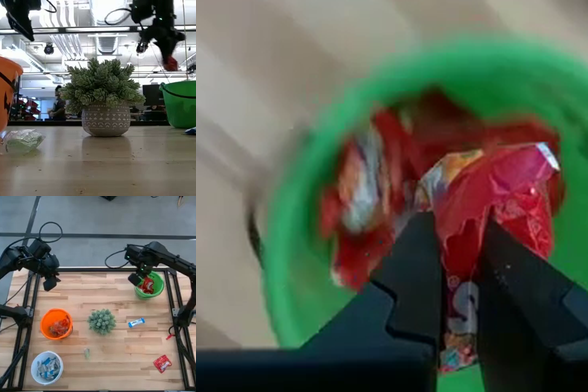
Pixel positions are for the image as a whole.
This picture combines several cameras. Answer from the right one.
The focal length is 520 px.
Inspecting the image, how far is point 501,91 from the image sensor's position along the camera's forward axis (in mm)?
249

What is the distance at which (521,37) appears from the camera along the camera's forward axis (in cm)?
31.2

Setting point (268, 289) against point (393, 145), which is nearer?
point (268, 289)

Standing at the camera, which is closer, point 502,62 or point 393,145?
point 502,62

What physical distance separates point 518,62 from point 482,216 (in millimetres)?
106

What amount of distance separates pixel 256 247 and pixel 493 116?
0.164 metres

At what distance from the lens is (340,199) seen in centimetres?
23.9

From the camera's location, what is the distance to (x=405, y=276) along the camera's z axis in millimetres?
77

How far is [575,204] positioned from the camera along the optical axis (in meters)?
0.258

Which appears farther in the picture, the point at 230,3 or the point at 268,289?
the point at 230,3

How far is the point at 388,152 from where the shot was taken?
0.826 ft

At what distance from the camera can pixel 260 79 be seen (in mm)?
294

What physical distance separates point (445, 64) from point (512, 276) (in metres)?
0.114

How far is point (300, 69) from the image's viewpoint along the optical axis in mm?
296

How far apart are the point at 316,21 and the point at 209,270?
0.532 ft

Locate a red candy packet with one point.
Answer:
[493, 199]

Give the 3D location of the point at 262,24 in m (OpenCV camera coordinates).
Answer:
(-0.072, -0.096, 0.285)

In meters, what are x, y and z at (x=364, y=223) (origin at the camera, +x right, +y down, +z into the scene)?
(-0.013, 0.013, 0.252)
